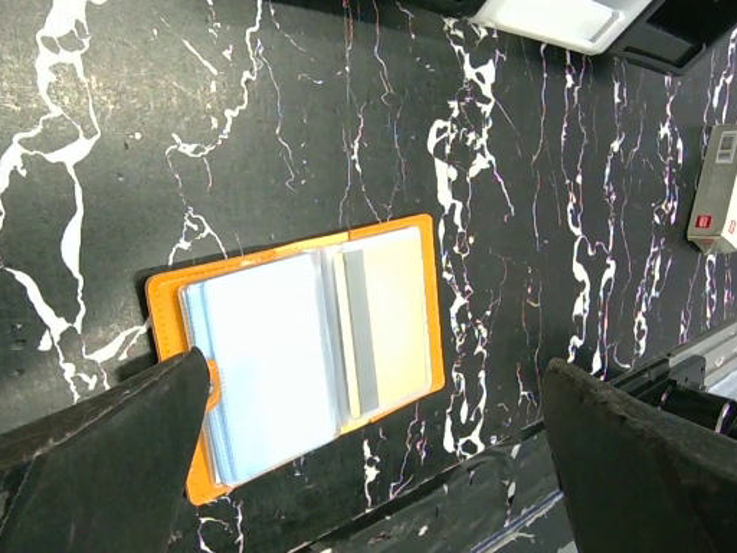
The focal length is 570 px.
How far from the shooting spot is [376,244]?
286mm

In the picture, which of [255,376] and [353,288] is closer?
[255,376]

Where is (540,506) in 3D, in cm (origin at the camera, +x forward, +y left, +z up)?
(43.4, -13.5, -18.0)

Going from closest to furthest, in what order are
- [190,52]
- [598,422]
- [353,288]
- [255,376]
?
1. [598,422]
2. [190,52]
3. [255,376]
4. [353,288]

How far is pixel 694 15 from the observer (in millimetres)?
405

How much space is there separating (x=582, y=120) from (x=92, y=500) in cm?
39.8

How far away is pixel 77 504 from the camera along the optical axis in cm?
8.6

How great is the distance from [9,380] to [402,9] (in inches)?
9.50

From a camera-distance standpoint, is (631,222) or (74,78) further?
(631,222)

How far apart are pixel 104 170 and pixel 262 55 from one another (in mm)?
83

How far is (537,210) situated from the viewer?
0.382 meters

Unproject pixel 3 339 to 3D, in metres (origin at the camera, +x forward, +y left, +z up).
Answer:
(0.195, 0.126, -0.022)

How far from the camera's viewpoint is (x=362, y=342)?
28.5 centimetres

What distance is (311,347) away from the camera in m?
0.265

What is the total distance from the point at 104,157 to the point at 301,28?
0.343 feet

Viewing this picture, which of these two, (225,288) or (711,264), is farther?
(711,264)

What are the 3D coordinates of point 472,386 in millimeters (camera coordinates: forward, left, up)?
(362, -67, -71)

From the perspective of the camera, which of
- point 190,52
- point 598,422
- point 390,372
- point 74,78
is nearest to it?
point 598,422

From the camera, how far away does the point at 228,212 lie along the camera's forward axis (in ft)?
0.793

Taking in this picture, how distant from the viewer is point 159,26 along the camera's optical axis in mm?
215

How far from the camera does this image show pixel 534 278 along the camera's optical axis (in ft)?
1.277

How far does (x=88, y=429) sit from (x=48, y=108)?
0.148 metres

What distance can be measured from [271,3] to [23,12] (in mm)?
95
